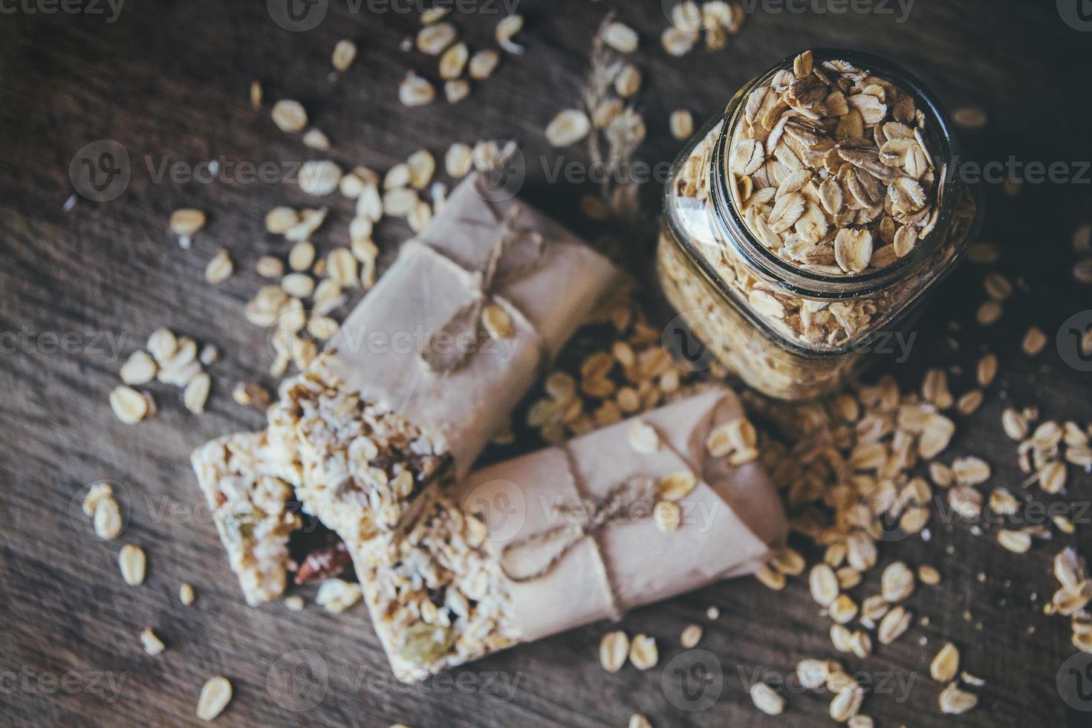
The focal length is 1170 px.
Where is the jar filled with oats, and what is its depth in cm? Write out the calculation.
Location: (813, 220)
Opposite edges: (735, 370), (896, 65)
Span in pixels = sqrt((896 - 735)^2 + (370 - 65)^2) = 345 px
Actual span ≈ 8.5 cm
Distance from the camera = focal length * actual span / span in pixels = 1170 * 8.5 / 345 = 28.8 cm
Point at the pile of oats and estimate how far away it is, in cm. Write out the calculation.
Location: (833, 167)
Opposite edges: (770, 79), (899, 257)
Span in pixels = sqrt((899 - 770)^2 + (257 - 79)^2) = 220 px
Actual span ≈ 5.4 cm
Distance from the camera = focal length * actual span / span in pixels = 1170 * 5.4 / 220 = 28.7 cm
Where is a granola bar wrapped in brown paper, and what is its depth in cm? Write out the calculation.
Location: (578, 535)
Opposite edges: (374, 616), (758, 463)
Span in pixels = sqrt((758 - 374)^2 + (616 - 463)^2) = 413 px
Actual span ≈ 12.3 cm
Distance from the camera = focal length * actual span / span in pixels = 1170 * 12.3 / 413 = 34.8 cm
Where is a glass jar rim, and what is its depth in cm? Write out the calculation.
Location: (811, 277)
Opposite edges: (739, 253), (945, 111)
Span in pixels = sqrt((945 - 739)^2 + (253 - 111)^2) = 250 px
Actual span ≈ 6.1 cm
Distance from the camera = focal length * actual span / span in pixels = 1170 * 6.1 / 250 = 28.5 cm
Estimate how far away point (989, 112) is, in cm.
38.3
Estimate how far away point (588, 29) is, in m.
0.390
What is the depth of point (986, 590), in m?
0.372
